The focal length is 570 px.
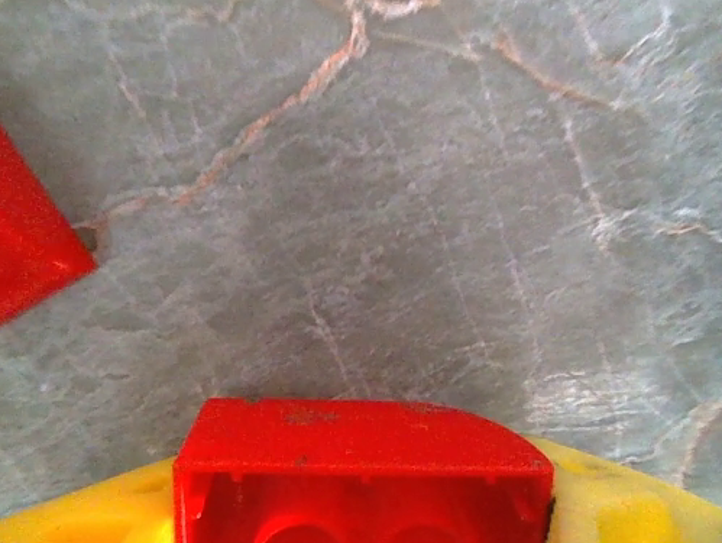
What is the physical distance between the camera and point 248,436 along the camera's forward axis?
0.08 meters

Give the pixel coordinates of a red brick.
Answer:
(362,455)

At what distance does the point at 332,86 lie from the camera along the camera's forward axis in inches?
3.50

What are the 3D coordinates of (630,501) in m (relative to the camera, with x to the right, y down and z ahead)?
(0.034, 0.029, 0.071)

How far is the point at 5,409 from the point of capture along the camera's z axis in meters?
0.09

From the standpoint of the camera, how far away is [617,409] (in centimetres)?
10.3

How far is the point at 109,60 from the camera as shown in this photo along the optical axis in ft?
0.28

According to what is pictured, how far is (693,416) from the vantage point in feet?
0.34

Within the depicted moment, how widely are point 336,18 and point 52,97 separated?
0.04m

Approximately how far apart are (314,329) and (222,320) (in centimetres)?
1.5

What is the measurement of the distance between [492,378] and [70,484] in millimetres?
76

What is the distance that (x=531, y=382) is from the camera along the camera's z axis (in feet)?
0.33

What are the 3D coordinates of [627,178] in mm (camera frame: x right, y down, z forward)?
(45, -16, 95)

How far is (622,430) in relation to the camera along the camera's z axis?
10.4cm
